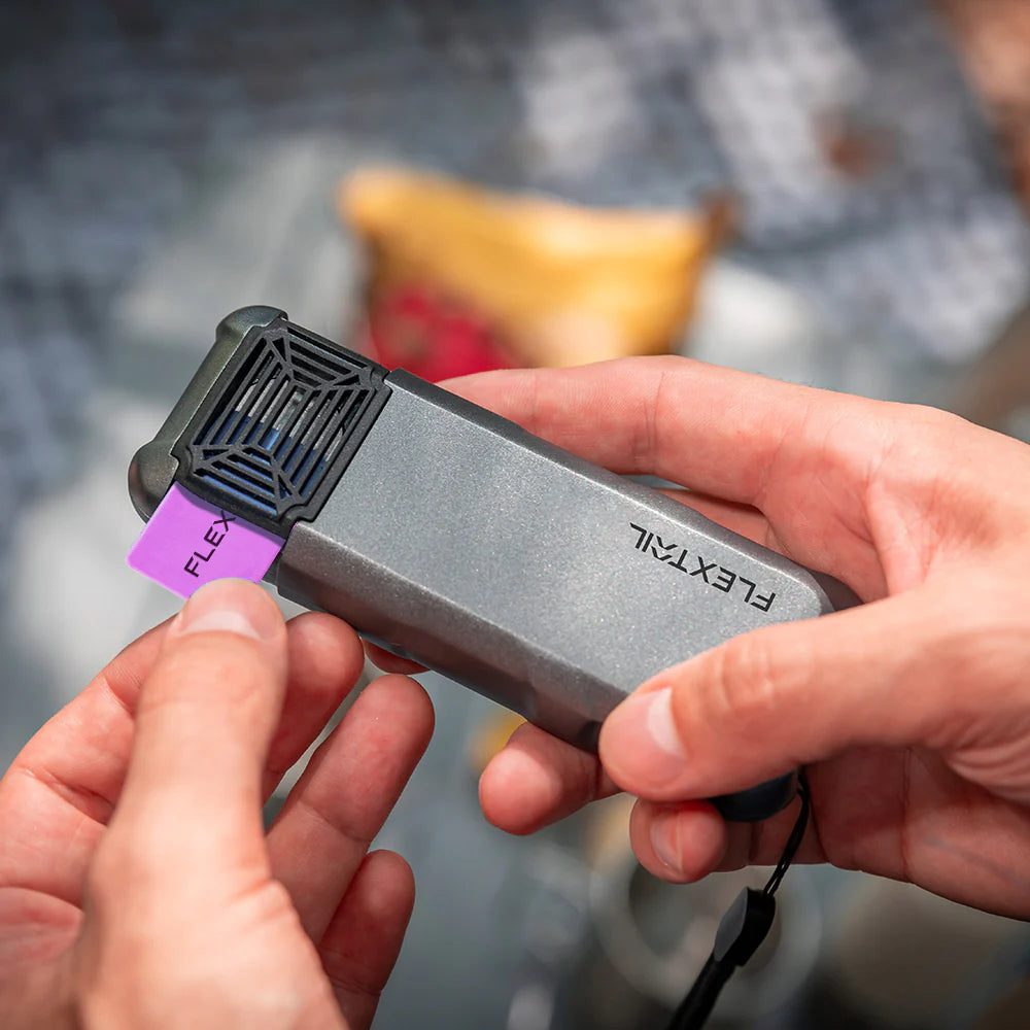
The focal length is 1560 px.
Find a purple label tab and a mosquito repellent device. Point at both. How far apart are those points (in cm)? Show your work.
Purple label tab: at (200, 545), depth: about 28.1 cm
Mosquito repellent device: at (448, 534), depth: about 27.7 cm
Gap in the image plane: about 4.5 cm
Depth gap = 28.1 - 27.7 = 0.4 cm
Total distance = sqrt(gap in the image plane^2 + depth gap^2) = sqrt(4.5^2 + 0.4^2) = 4.5 cm
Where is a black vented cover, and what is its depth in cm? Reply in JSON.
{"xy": [279, 424], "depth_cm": 28.4}
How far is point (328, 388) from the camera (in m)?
0.286
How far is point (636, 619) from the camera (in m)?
0.273
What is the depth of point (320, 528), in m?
0.277
